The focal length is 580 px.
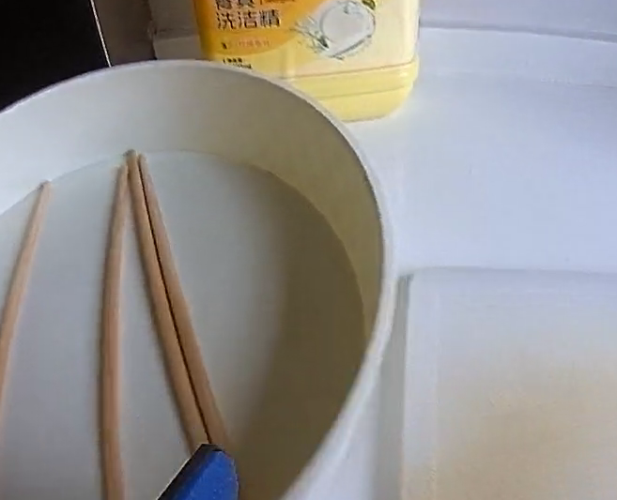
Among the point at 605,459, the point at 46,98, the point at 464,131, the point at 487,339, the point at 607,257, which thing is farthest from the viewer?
the point at 464,131

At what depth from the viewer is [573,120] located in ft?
1.209

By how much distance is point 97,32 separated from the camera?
34.3 cm

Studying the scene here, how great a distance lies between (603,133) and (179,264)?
28.9cm

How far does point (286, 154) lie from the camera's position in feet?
0.990

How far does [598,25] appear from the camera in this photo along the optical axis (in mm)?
375

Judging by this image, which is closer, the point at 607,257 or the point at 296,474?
the point at 296,474

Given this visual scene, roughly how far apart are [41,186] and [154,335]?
15.1 centimetres

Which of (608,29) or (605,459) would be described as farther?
(608,29)

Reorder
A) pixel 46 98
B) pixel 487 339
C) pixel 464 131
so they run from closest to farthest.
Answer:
pixel 487 339, pixel 46 98, pixel 464 131

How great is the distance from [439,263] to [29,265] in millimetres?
228

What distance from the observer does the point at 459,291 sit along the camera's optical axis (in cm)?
27.1

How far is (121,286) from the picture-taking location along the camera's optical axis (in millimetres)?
280

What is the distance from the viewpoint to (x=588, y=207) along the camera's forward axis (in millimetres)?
311

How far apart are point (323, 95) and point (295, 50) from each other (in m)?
0.038

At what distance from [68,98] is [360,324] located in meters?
0.219

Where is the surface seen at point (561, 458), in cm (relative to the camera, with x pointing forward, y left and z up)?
(20.8, -10.1, -8.6)

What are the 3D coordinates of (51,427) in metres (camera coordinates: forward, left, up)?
(0.235, 0.121, -0.075)

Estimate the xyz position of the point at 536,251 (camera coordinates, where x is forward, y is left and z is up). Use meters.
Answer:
(0.293, -0.122, 0.000)

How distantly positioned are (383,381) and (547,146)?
0.201 meters

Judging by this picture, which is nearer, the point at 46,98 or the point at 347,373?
the point at 347,373

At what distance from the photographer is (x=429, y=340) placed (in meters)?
0.256

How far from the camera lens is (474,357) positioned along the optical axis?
24.6 cm
